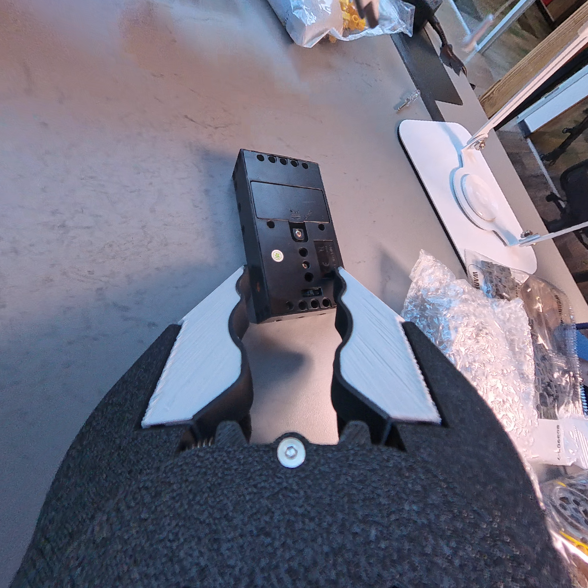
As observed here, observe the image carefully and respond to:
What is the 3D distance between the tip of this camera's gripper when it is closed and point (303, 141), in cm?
12.8

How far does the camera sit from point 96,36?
154mm

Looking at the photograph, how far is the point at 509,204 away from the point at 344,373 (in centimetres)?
43.0

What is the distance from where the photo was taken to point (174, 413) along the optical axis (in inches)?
2.47

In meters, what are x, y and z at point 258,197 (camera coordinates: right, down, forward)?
(-0.021, -0.057, 0.146)

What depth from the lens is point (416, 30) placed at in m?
0.381

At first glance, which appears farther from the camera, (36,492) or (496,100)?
(496,100)

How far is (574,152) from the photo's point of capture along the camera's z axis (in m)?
2.935

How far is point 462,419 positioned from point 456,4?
16.281 ft

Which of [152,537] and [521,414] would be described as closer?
[152,537]

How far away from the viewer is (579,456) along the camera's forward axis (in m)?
0.230

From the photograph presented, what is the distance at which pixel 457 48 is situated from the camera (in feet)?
8.288

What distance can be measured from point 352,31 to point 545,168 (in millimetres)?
3775

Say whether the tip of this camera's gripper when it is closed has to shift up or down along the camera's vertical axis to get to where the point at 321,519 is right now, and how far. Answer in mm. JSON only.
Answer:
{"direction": "down", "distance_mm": 54}

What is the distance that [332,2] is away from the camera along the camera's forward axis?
22.9 cm

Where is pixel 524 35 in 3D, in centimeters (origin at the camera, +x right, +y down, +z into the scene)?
(377.5, -423.7, 404.6)

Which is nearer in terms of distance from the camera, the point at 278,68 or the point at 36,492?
the point at 36,492

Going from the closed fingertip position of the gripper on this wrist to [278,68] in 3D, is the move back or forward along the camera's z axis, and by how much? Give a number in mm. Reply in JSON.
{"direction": "forward", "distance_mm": 68}

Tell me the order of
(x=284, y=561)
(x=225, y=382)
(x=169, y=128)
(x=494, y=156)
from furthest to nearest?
(x=494, y=156) > (x=169, y=128) > (x=225, y=382) > (x=284, y=561)

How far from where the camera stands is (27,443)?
9.6cm

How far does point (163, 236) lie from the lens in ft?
0.458

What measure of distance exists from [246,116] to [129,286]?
0.510 ft

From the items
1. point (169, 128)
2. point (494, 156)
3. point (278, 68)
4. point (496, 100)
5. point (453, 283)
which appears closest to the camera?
point (169, 128)

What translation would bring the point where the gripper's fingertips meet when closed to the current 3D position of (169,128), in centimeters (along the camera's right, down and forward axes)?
(-8.0, -9.3, 0.7)

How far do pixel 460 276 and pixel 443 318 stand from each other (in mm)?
109

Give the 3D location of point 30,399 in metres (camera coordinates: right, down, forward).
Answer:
(-0.107, 0.043, 0.100)

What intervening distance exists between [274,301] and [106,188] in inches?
4.31
